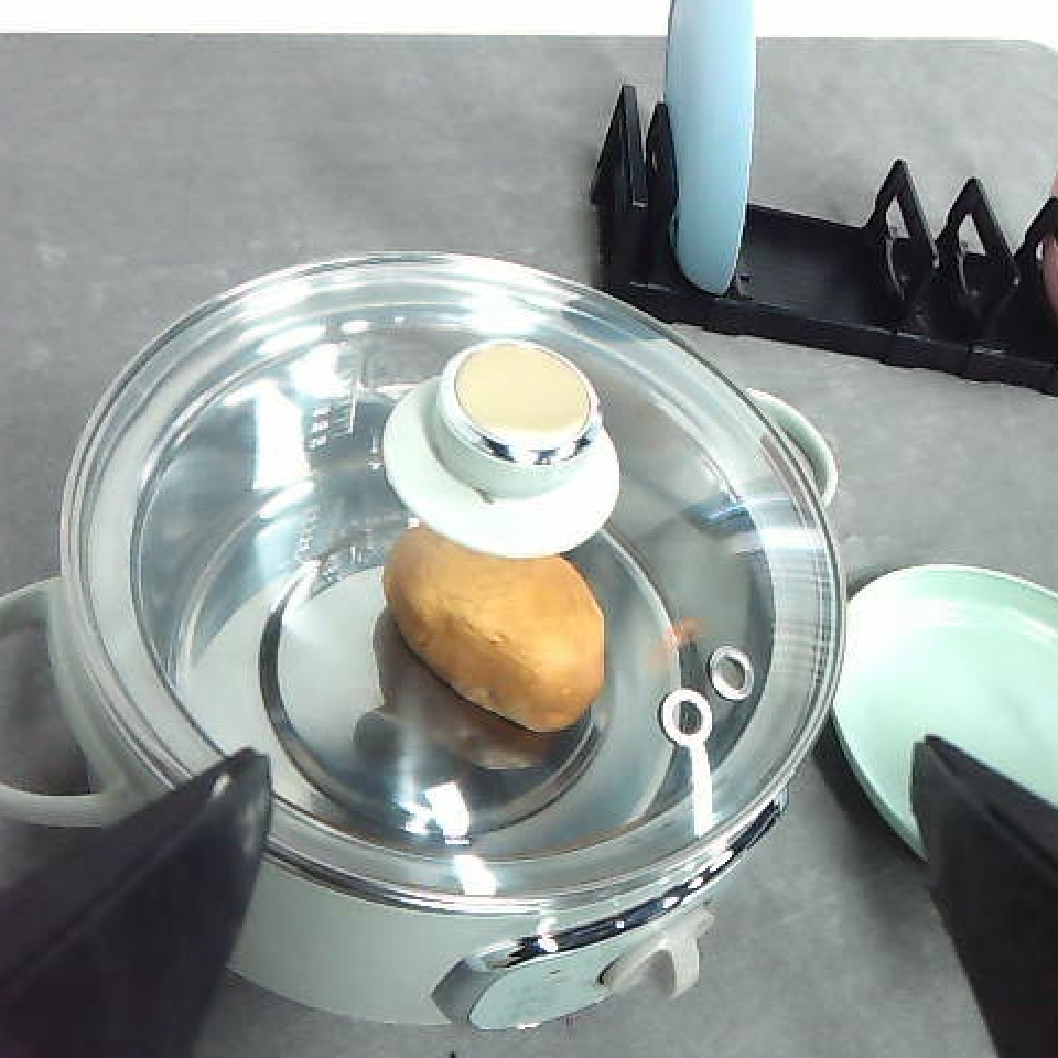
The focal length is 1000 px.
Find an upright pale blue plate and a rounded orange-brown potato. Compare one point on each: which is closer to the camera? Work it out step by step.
Upright pale blue plate: pixel (710, 133), depth ≈ 49.9 cm
Rounded orange-brown potato: pixel (501, 624), depth ≈ 34.7 cm
Depths: 34.7 < 49.9
Closer to the camera: rounded orange-brown potato
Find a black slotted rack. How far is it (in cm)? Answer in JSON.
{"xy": [865, 289], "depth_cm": 69.7}
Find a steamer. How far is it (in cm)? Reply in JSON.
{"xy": [347, 937], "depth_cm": 26.8}
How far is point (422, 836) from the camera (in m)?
0.36
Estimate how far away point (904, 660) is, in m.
0.52
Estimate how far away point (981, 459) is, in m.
0.63
